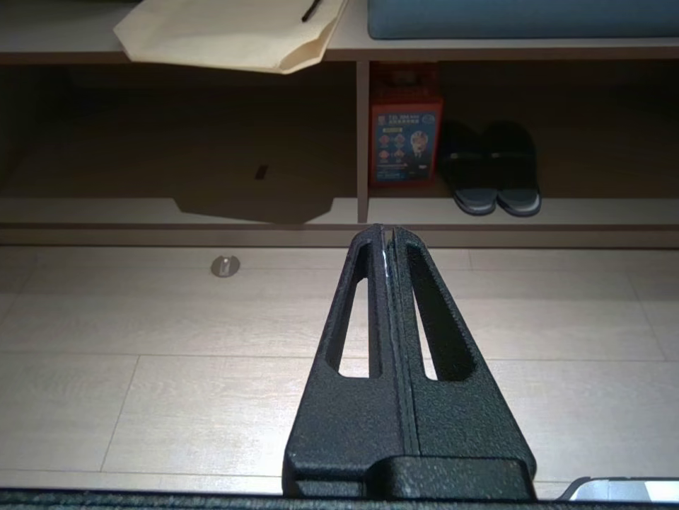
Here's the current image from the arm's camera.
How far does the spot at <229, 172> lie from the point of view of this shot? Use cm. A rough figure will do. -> 100 cm
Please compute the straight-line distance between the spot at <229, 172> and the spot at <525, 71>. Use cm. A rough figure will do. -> 77 cm
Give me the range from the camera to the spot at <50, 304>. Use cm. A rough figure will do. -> 89 cm
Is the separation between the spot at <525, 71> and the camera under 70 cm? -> nope
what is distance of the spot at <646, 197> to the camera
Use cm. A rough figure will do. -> 91 cm
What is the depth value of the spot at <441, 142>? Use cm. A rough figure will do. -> 99 cm
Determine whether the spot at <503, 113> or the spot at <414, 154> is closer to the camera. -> the spot at <414, 154>
